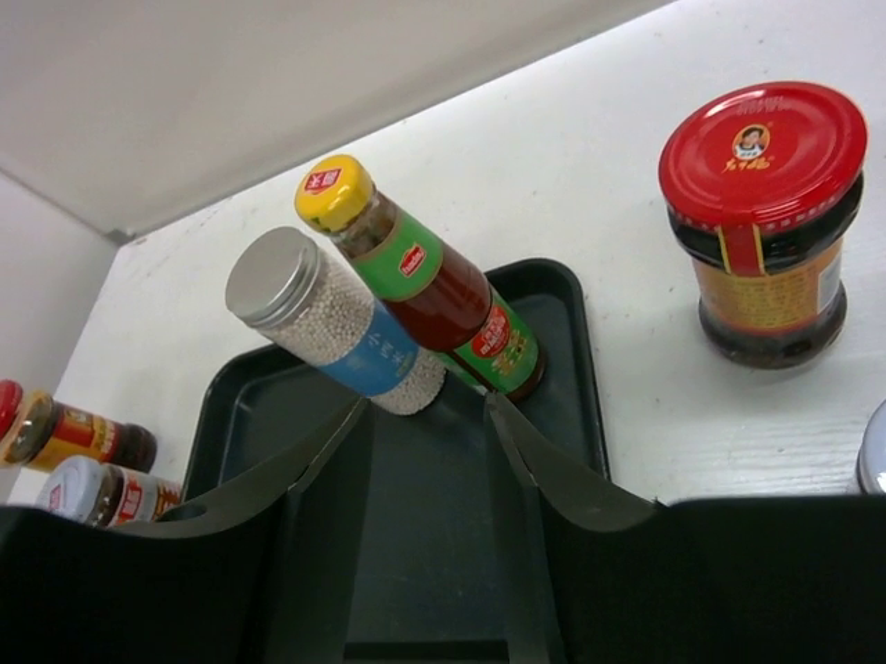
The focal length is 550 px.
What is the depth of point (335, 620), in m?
0.10
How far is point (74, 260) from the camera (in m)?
0.81
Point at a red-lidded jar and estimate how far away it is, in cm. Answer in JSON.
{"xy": [762, 180], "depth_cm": 18.7}
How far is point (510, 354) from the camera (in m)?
0.31
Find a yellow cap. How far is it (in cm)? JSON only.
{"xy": [334, 194], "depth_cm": 21.5}
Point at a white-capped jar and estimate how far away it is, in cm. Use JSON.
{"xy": [299, 298], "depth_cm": 28.0}
